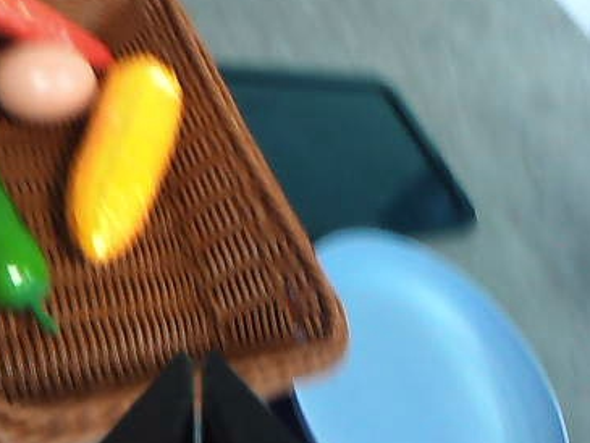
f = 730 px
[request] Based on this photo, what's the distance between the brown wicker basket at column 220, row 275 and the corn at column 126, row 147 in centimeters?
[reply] 8.6 centimetres
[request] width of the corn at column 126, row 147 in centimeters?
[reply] 4.5 centimetres
